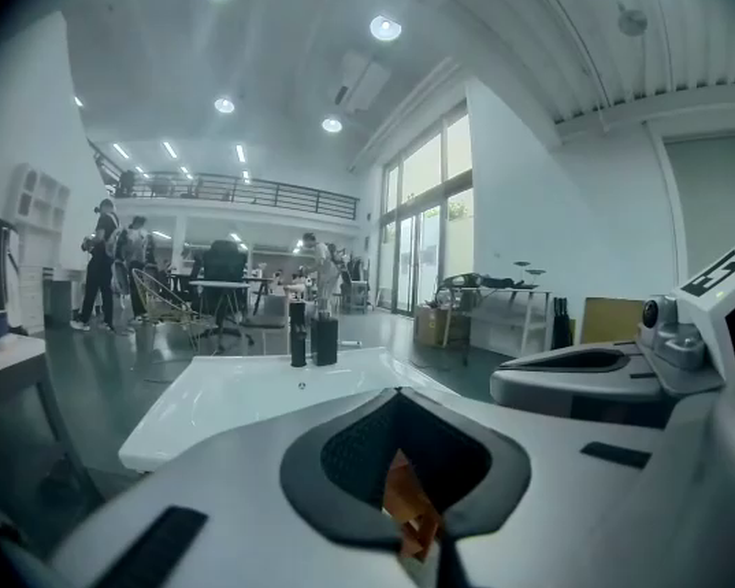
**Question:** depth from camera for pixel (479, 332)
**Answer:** In this image, the depth of pixel (479, 332) is roughly 235 centimetres.

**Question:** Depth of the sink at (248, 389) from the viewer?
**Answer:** Seen from the camera, the sink at (248, 389) lies at a depth of 42 centimetres.

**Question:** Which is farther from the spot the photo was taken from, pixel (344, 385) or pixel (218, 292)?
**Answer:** When pixel (344, 385) and pixel (218, 292) are compared by camera distance, the farther is pixel (218, 292).

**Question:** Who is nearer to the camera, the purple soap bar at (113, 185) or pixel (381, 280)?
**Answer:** There isn't a purple soap bar in this view.

